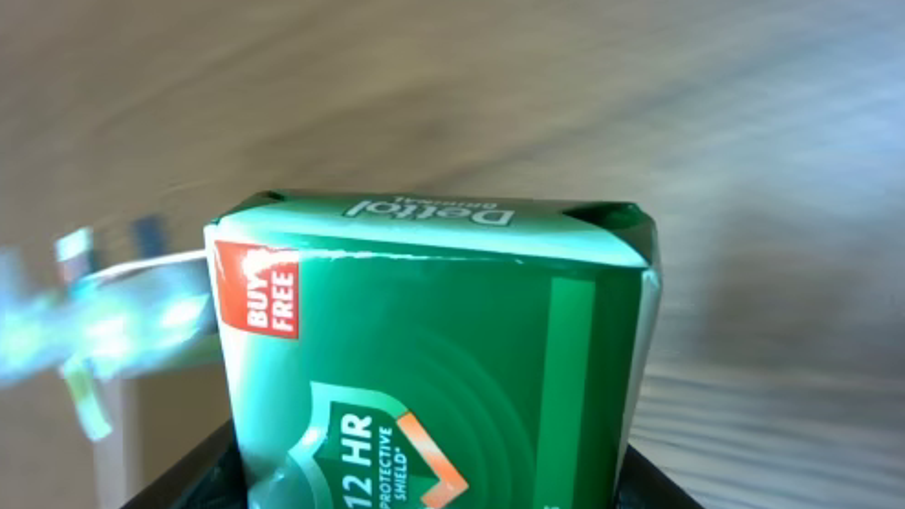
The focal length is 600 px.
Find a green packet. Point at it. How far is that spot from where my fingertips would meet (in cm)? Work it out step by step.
Where the fingertips would meet: at (409, 455), depth ~ 9.5 cm
Green packet: at (438, 321), depth ~ 6.5 cm
Forward = object depth - fingertip depth = 6.5 - 9.5 = -3.0 cm
Right of the fingertips ~ 0.3 cm
Down from the fingertips ~ -2.6 cm
Total distance = sqrt(forward**2 + right**2 + down**2) = sqrt((-3.0)**2 + 0.3**2 + (-2.6)**2) = 4.0 cm
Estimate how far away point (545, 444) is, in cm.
6.6
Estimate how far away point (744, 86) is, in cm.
21.2
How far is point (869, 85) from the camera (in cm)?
19.0
